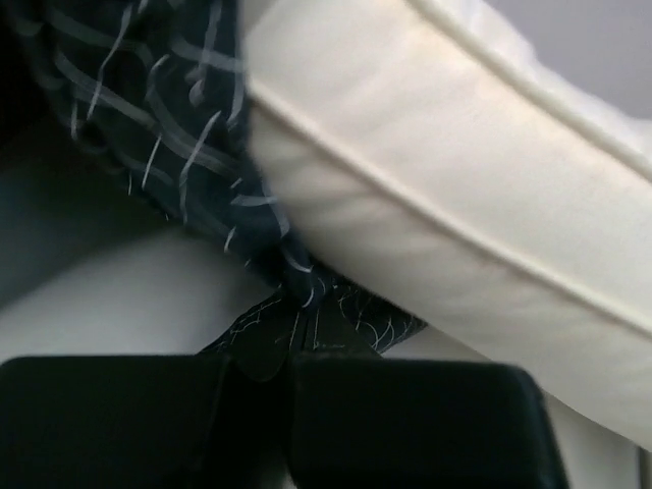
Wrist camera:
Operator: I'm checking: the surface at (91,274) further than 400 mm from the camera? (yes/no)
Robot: No.
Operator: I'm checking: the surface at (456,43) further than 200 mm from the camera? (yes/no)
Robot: No.
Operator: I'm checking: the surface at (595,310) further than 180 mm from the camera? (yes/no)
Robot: No.
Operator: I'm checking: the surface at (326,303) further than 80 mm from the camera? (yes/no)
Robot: Yes.
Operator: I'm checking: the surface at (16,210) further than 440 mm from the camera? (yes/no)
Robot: No.
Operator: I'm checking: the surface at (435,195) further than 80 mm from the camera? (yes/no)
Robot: Yes.
